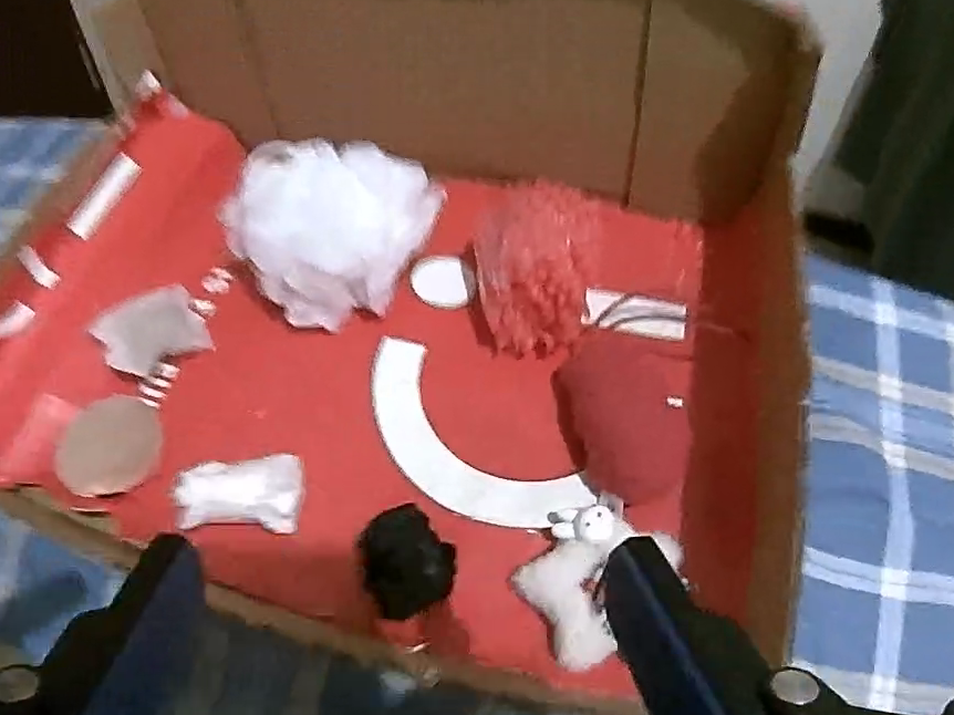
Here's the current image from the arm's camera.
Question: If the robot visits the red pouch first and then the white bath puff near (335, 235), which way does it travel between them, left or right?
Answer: left

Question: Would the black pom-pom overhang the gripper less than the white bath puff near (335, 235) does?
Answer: yes

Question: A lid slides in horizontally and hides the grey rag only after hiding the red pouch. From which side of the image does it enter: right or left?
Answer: right

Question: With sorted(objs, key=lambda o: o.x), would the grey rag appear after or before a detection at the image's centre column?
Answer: before

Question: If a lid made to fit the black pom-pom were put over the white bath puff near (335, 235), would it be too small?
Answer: yes

